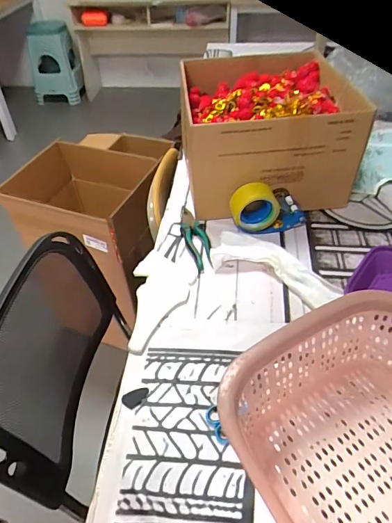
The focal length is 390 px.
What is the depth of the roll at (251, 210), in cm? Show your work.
Edge pixels: (229, 207), (279, 207)
Physical span across the view ~ 11.0 cm
Span in pixels = 279 - 229 = 50 px
Depth = focal length * physical span / span in pixels = 390 * 11.0 / 50 = 85.8 cm
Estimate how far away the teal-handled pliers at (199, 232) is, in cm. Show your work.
Edge pixels: (184, 206), (210, 265)
Physical span across the view ~ 14.1 cm
Span in pixels = sqrt((210 - 184)**2 + (265 - 206)**2) = 64 px
Depth = focal length * physical span / span in pixels = 390 * 14.1 / 64 = 85.9 cm
